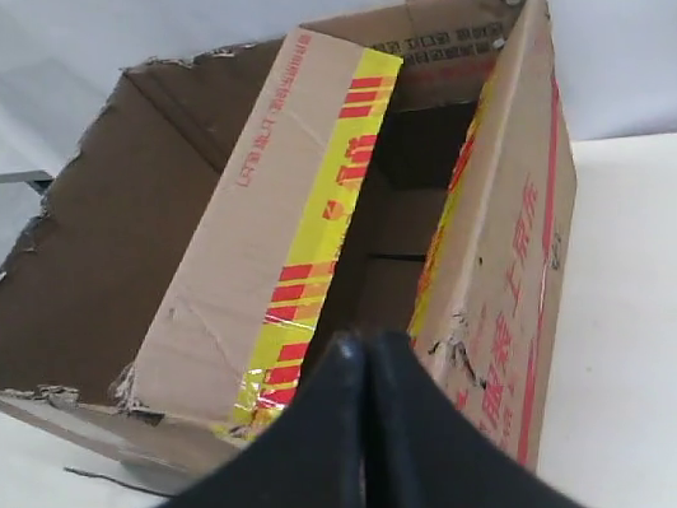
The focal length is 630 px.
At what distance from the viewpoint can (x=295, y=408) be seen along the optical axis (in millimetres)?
86

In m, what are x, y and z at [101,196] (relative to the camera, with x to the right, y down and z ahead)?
(-0.220, -0.054, 0.589)

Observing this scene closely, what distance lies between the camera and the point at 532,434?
16.45 inches

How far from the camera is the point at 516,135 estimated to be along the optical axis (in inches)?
13.91

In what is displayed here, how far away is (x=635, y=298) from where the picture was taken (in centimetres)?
46.9

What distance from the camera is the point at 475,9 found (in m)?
0.422

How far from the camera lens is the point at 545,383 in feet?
1.478

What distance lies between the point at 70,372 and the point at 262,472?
0.523 m

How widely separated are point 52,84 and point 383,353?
0.752m

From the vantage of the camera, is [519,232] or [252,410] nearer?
[252,410]

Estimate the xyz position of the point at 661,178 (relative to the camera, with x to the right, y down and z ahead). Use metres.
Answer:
(0.265, -0.062, 0.512)

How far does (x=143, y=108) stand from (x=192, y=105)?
0.050 m

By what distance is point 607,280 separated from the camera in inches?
19.15

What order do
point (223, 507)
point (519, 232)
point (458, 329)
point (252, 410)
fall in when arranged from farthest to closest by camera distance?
1. point (519, 232)
2. point (252, 410)
3. point (458, 329)
4. point (223, 507)

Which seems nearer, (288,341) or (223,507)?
(223,507)

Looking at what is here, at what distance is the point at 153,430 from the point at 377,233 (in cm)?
29.8

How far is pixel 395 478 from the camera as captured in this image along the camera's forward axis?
0.234ft

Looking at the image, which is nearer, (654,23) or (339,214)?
(339,214)

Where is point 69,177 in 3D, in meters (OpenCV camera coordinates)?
(-0.239, -0.068, 0.565)

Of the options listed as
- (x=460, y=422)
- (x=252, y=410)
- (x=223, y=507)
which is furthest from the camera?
(x=252, y=410)

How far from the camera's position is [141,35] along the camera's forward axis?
62.5 centimetres

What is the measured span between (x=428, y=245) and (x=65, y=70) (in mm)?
460

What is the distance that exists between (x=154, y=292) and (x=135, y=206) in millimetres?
86
